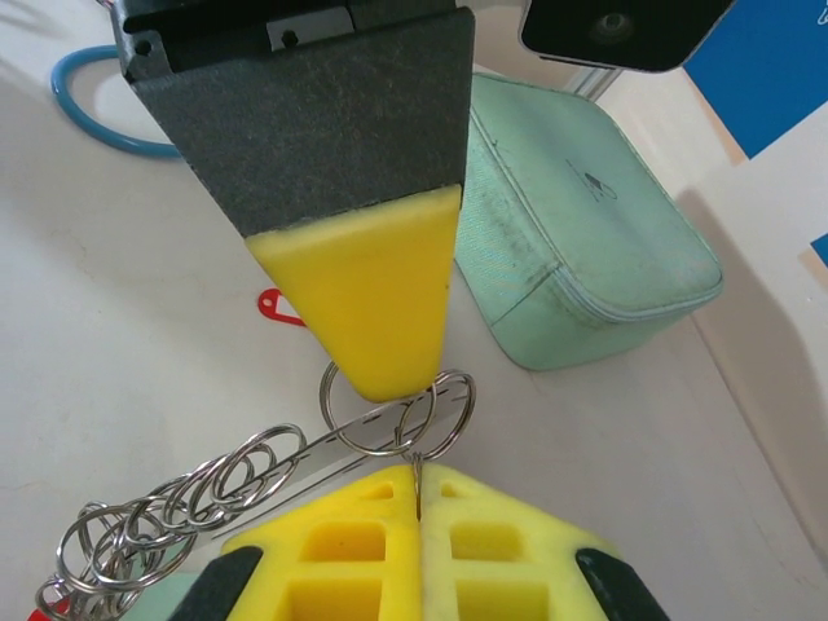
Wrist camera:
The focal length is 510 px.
Give the red tag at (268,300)'s location relative to the fingertip point as (x, y, z) in millimetres; axes follow the camera with x right, y up, z backward.
[-93, 40, -232]
